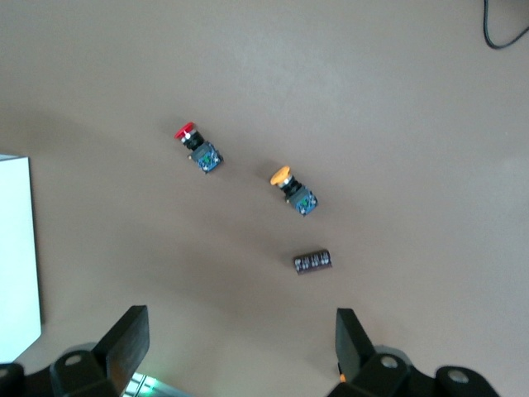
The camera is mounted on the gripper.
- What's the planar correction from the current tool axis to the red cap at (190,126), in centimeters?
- Left: 10.3 centimeters and up: 13.4 centimeters
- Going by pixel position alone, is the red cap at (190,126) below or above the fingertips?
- Above
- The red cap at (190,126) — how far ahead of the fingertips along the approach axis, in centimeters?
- Around 34.5 centimeters
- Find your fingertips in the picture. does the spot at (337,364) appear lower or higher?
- Lower
